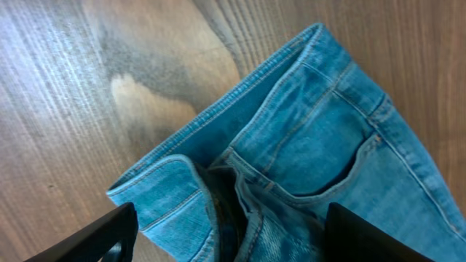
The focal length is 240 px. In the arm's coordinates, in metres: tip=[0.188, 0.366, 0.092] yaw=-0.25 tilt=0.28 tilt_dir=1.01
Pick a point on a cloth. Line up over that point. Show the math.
Cloth: pixel (303, 143)
Spot straight below the gripper: (222, 150)
Offset right in the image ≈ 0.066 m
Offset up in the image ≈ 0.005 m
Image right, in the arm's axes = (cos(yaw), sin(yaw)) = (cos(-0.25), sin(-0.25)) = (0.969, -0.247)
Image up, in the arm's axes = (-sin(yaw), cos(yaw)) = (0.247, 0.969)
Move = offset right × image right + offset up × image up = 0.066 × (0.969, -0.247) + 0.005 × (0.247, 0.969) = (0.065, -0.011) m
Target = tip + move = (0.188, 0.366) + (0.065, -0.011) = (0.253, 0.355) m
Length of the move = √(0.065² + (-0.011)²) = 0.066 m
Already lined up (within 0.02 m)? 0.066 ≥ 0.02, so no
